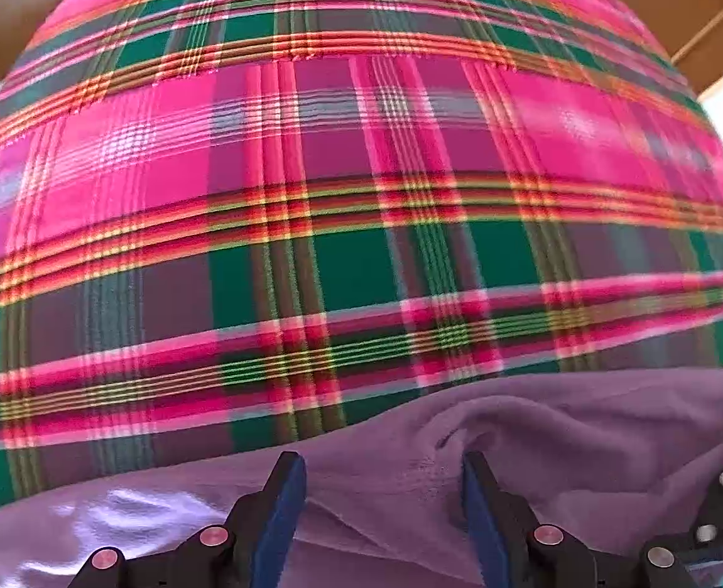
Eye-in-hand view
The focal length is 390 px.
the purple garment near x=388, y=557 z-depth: 12.4cm.
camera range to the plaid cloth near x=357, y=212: 17.8cm.
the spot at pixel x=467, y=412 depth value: 13.8cm.
